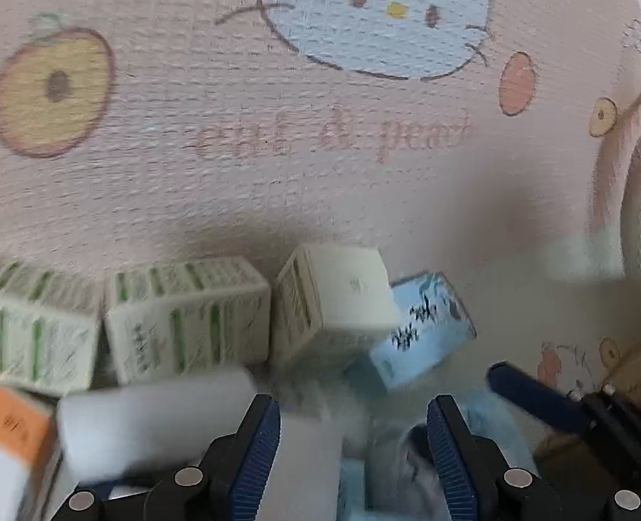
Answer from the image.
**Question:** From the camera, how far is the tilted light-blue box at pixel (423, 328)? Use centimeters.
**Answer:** about 25.7 centimeters

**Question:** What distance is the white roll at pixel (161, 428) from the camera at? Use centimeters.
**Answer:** about 15.8 centimeters

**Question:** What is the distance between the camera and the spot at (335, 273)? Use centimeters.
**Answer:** about 19.1 centimeters

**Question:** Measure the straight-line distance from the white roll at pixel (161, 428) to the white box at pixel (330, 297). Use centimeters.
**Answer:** about 10.4 centimeters

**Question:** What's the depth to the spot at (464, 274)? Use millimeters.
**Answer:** about 360 millimeters

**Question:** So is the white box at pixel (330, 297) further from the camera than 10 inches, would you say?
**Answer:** no

